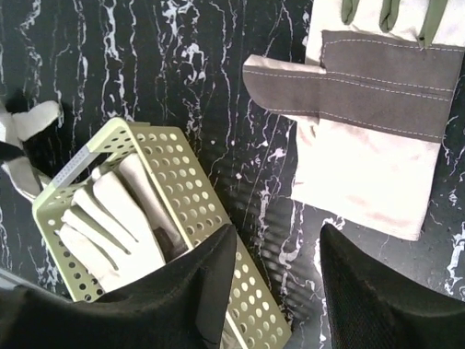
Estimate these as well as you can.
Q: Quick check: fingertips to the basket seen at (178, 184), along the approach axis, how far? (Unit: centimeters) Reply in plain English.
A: The approach-axis offset between the TCP and the basket seen at (178, 184) is 15.3 cm.
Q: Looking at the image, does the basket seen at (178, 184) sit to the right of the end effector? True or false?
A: False.
